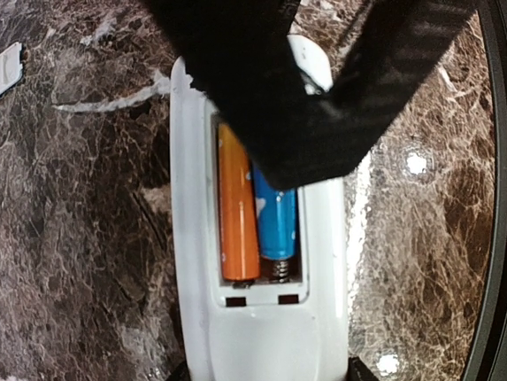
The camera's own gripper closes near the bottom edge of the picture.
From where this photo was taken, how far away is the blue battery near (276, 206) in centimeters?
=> 7.6cm
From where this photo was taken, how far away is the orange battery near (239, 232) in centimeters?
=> 7.7cm
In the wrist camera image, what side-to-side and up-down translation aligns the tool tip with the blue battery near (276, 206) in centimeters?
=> right by 0.1cm / up by 5.8cm
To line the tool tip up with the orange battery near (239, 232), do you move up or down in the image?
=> up
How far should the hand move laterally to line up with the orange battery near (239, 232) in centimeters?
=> left by 0.9cm
